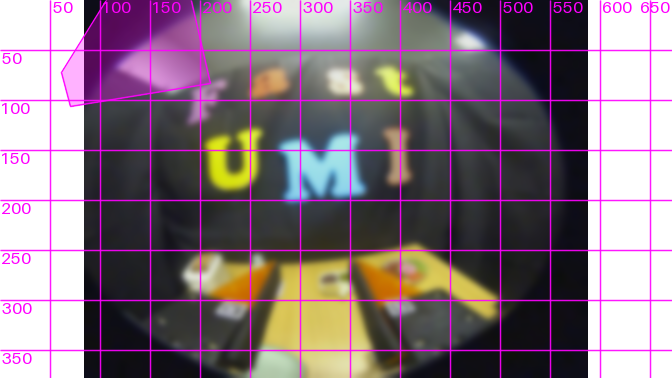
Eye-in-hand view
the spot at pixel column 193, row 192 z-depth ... 598 millimeters
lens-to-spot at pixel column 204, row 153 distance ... 605 millimeters
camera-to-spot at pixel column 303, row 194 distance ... 700 millimeters
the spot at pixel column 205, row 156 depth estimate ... 608 millimeters
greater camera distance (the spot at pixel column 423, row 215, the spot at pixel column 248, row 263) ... the spot at pixel column 423, row 215
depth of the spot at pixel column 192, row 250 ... 594 millimeters
